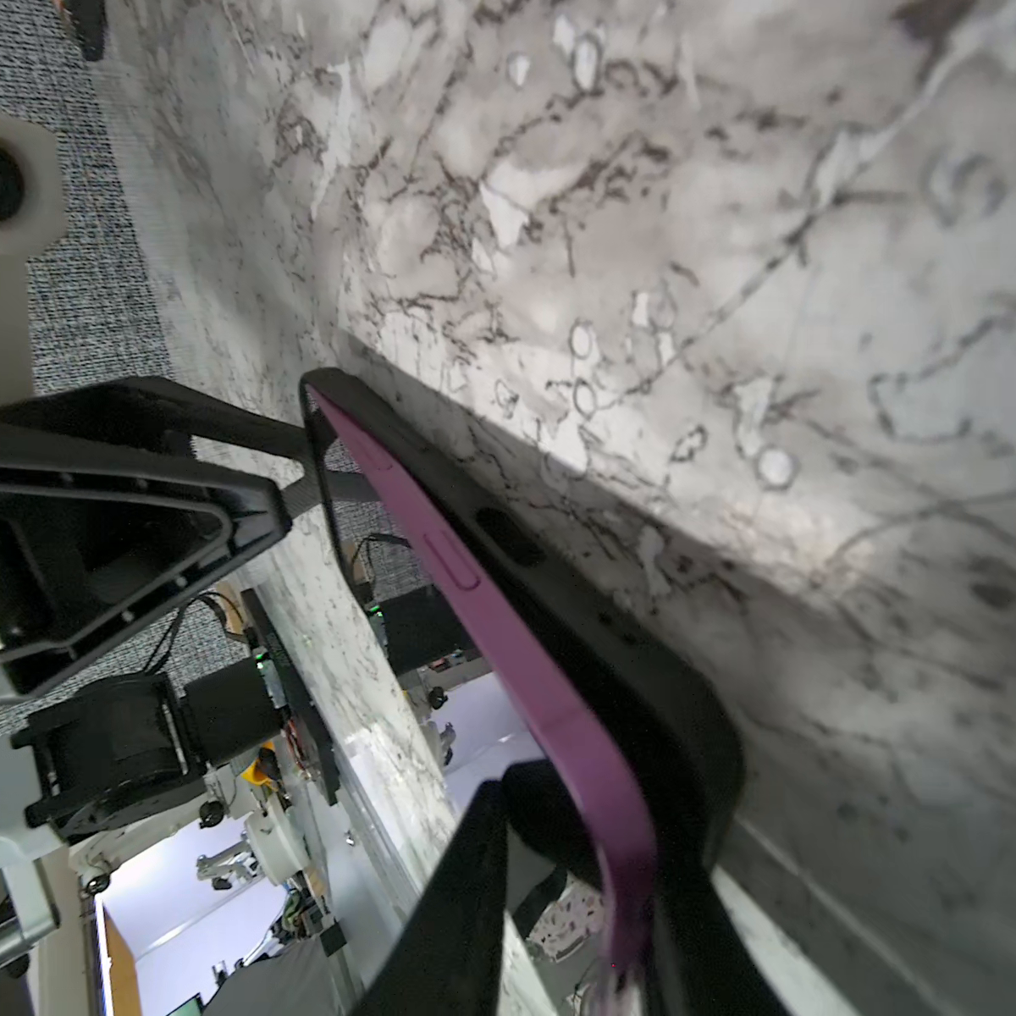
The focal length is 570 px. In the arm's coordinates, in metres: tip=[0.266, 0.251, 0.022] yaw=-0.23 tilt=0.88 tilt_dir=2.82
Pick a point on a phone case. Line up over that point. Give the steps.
Phone case: at (664, 703)
Spot straight below the gripper: (633, 762)
Error right in the image ≈ 0.013 m
Error up in the image ≈ 0.028 m
Image right, in the arm's axes = (cos(yaw), sin(yaw)) = (cos(-0.23), sin(-0.23)) = (0.974, -0.228)
Image up, in the arm's axes = (-sin(yaw), cos(yaw)) = (0.228, 0.974)
Move = error right * image right + error up * image up = 0.013 * (0.974, -0.228) + 0.028 * (0.228, 0.974) = (0.019, 0.024) m
New position = tip + move = (0.266, 0.251) + (0.019, 0.024) = (0.285, 0.275) m
Length of the move = sqrt(0.019^2 + 0.024^2) = 0.031 m
Already lined up (within 0.02 m)? 0.031 >= 0.02, so no
